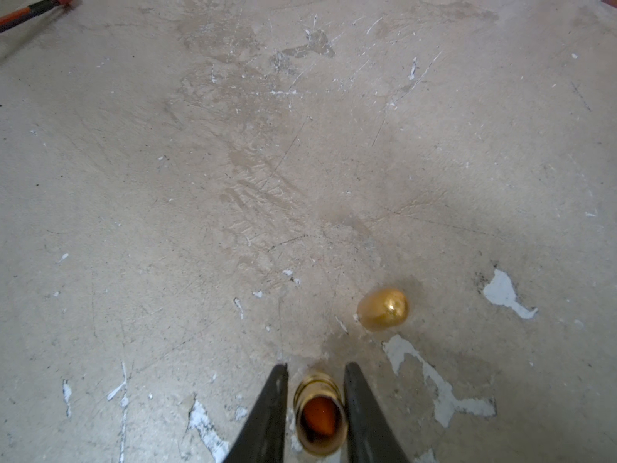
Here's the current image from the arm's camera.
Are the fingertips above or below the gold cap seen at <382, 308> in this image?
Below.

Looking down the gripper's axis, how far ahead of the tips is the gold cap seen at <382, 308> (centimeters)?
Around 2.7 centimeters.

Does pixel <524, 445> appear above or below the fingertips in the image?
Below.

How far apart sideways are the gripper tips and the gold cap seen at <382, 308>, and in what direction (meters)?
Right 0.030 meters.

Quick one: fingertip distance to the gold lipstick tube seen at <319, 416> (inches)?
Around 0.6 inches.

